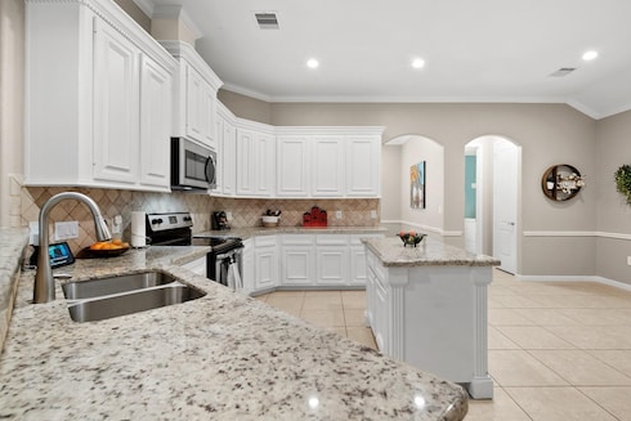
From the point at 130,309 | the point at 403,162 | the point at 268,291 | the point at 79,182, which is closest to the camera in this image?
the point at 130,309

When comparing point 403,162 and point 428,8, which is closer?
point 428,8

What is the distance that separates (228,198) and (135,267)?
124 inches

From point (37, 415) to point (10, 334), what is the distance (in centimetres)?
49

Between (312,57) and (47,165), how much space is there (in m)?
2.97

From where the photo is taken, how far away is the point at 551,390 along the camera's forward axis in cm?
222

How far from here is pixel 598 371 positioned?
8.00 feet

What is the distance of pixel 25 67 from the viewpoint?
78.9 inches

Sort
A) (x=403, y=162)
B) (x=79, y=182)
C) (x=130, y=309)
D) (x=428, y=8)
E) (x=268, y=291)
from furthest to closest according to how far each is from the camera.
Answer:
(x=403, y=162) > (x=268, y=291) > (x=428, y=8) > (x=79, y=182) > (x=130, y=309)

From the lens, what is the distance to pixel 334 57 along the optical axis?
159 inches

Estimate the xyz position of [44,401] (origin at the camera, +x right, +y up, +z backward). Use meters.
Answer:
(-0.42, -0.30, -0.57)

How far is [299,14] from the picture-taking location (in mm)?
3229

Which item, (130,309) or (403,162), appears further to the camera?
(403,162)

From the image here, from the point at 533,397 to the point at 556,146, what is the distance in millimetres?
4476

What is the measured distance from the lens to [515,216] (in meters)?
5.52

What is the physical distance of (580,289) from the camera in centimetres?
474

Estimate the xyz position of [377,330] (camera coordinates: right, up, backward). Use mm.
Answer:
(516, -971, -2747)

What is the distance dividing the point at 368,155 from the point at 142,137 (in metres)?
3.23

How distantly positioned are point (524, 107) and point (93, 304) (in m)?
6.01

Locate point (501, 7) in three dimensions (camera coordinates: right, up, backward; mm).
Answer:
(1672, 1817, -2971)

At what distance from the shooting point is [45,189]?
84.3 inches

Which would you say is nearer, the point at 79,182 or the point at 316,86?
the point at 79,182

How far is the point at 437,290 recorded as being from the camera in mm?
2182
